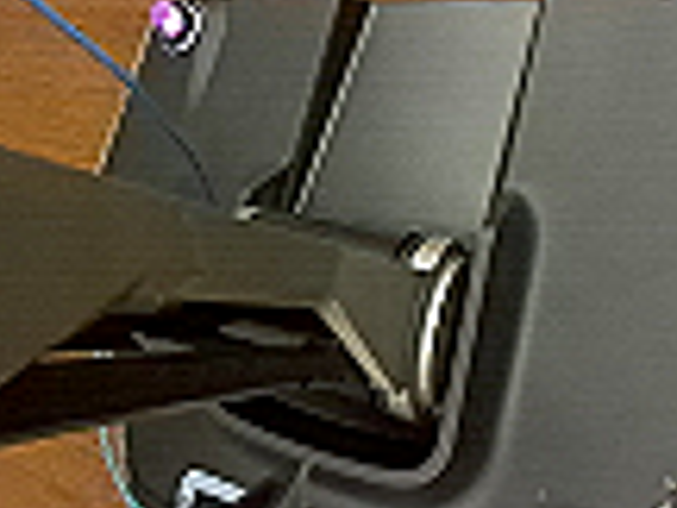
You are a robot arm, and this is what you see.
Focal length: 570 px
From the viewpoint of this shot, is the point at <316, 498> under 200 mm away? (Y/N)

N

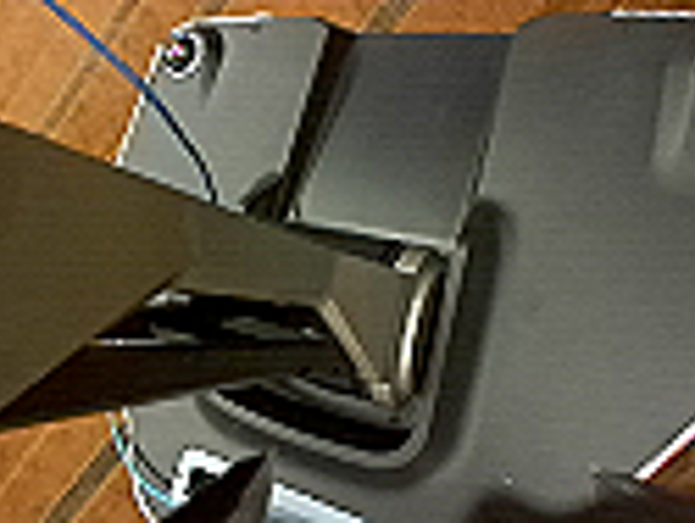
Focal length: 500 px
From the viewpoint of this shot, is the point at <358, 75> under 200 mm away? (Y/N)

N

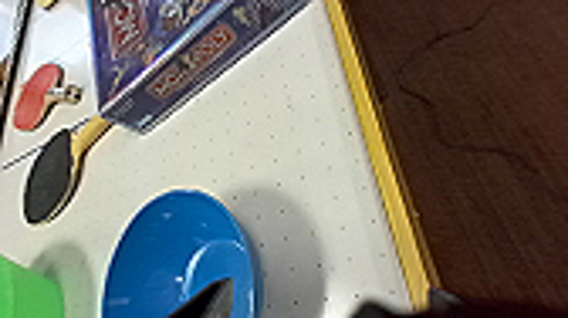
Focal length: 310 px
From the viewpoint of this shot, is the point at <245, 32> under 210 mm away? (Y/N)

N

